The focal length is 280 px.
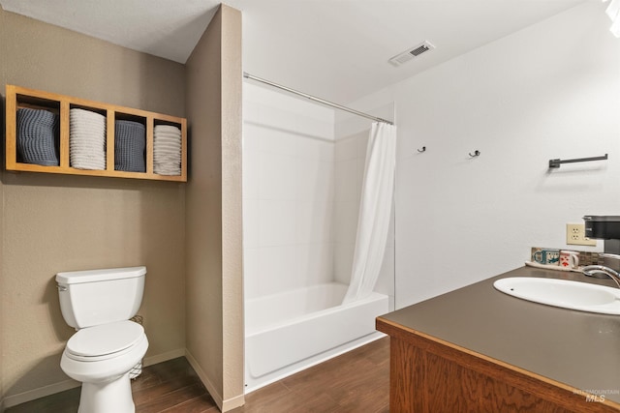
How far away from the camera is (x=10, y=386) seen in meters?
1.59

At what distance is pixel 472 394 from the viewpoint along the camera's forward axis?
72 centimetres

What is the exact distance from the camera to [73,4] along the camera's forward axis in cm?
156

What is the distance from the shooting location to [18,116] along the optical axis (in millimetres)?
1524

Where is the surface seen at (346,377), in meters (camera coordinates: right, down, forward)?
(0.24, 1.15, 1.86)

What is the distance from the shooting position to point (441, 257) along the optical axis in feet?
7.24

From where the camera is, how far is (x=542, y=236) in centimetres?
169

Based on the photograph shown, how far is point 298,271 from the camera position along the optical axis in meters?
2.88

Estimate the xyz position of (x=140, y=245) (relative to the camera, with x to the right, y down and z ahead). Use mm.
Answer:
(-1229, 282, 2014)

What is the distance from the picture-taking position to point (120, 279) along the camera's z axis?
177 cm

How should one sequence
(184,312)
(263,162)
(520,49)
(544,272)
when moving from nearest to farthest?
(544,272) < (520,49) < (184,312) < (263,162)

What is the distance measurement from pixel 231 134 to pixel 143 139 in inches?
28.9

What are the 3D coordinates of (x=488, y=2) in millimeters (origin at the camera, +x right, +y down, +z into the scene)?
(1011, -1156, 1566)

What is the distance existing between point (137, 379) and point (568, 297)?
248cm

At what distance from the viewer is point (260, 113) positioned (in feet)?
8.54

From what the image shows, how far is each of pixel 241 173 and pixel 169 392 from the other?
1.43m

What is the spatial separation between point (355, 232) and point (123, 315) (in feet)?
6.79

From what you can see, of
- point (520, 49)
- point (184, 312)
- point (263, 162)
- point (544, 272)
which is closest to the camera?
point (544, 272)

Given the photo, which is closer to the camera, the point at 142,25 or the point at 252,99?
the point at 142,25

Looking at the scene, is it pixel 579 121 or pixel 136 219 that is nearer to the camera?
pixel 579 121

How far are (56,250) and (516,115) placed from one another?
10.1 ft

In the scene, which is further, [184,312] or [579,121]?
[184,312]

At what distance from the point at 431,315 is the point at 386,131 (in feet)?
6.25
